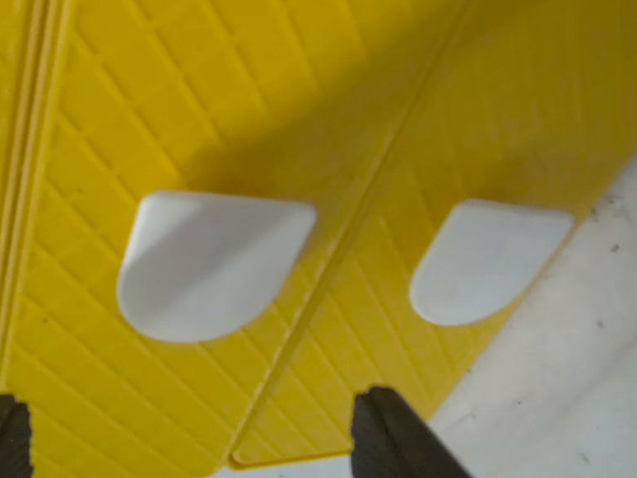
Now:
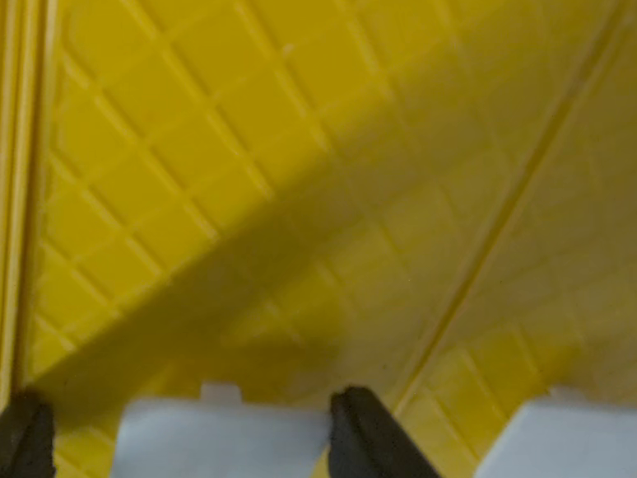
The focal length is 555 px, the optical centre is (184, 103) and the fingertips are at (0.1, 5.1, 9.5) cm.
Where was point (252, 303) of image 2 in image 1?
[249, 110]
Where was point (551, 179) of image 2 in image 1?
out of view
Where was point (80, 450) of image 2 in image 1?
[84, 263]
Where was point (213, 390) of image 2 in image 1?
[216, 189]
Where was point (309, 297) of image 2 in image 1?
[297, 105]
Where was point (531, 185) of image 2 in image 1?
out of view
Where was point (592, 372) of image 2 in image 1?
[505, 188]
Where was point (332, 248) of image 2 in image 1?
[320, 54]
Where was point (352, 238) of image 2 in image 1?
[337, 45]
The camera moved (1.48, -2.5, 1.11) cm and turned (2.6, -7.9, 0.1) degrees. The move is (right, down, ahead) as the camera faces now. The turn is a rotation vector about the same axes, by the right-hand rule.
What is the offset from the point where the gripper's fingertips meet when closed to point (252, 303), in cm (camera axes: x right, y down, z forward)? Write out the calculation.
In image 1: (249, 110)
Lens distortion: small
Without the rotation = (249, 110) rotated by (-2.6, 7.9, -0.1) degrees = (329, 136)
Disparity in y = 136 − 303 = -167 px
Pixels from centre = 136 − 103 = 33 px
Depth = (focal length × move down − pixels from centre × move ahead) ÷ disparity = (555 × (-2.5) − 33 × 1.11) ÷ (-167) = (-1387.5 − 36.63) ÷ (-167) = -1424.13 ÷ (-167) = 8.5 cm
Right of the camera ≈ 1.0 cm
Down from the camera ≈ 2.9 cm
From the fingertips = (right, down, depth) − fingertips = (1.0, 2.9, 8.5) − (0.1, 5.1, 9.5) = (0.9, -2.2, -1.0) cm
Would closing now pinch that exact spot? no
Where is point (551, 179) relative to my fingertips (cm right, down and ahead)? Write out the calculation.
In image 1: out of view, so can't triangulate
Depth by eye ≈ 8.1 cm
Right of the camera = (x − centre x) × depth ÷ focal length = (551 − 184) × 8.1 ÷ 555 = 5.4 cm
Down from the camera = (y − centre y) × depth ÷ focal length = (179 − 103) × 8.1 ÷ 555 = 1.1 cm
From the fingertips = (right, down, depth) − fingertips = (5.4, 1.1, 8.1) − (0.1, 5.1, 9.5) = (5.3, -4.0, -1.4) cm
Would closing now pinch that exact spot? no
